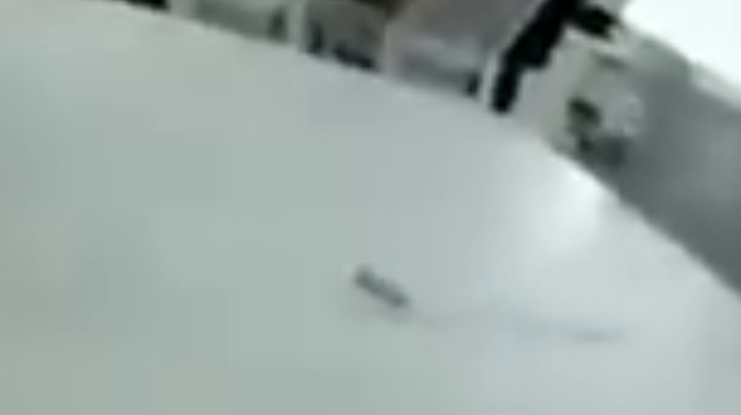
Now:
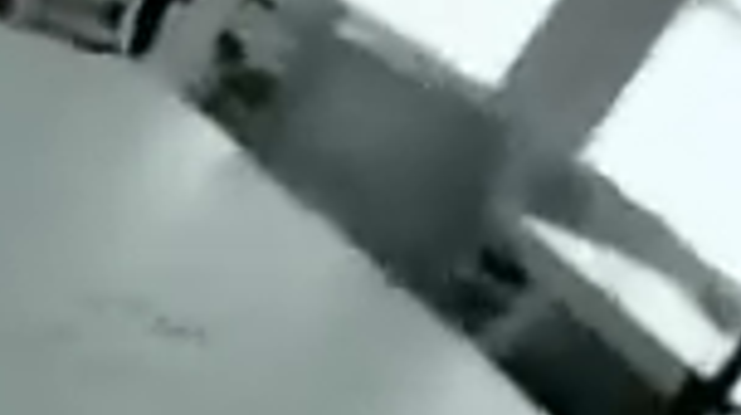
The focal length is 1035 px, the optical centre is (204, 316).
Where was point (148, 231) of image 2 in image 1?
[533, 255]
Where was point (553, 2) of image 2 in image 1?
out of view
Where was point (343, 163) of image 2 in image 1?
[699, 212]
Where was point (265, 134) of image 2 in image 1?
[624, 185]
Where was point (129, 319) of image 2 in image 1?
[525, 323]
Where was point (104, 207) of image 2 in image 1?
[494, 235]
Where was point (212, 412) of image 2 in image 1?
[600, 399]
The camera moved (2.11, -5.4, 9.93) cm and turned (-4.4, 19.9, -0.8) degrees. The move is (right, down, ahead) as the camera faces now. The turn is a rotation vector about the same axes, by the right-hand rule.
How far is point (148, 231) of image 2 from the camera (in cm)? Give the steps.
Same point in image 1: (533, 255)
Lens distortion: too large to triangulate
Depth ~ 83.5 cm
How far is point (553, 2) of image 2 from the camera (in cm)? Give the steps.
Same point in image 1: out of view, so can't triangulate
Depth ~ 480.4 cm
